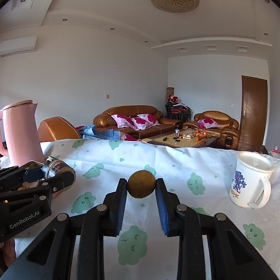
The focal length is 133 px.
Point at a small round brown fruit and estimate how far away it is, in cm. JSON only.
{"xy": [141, 186], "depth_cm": 11.2}
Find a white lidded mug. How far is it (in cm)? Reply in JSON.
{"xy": [250, 179], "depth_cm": 17.3}
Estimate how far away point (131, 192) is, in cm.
11.4
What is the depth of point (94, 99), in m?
2.59
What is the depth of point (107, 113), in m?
2.69
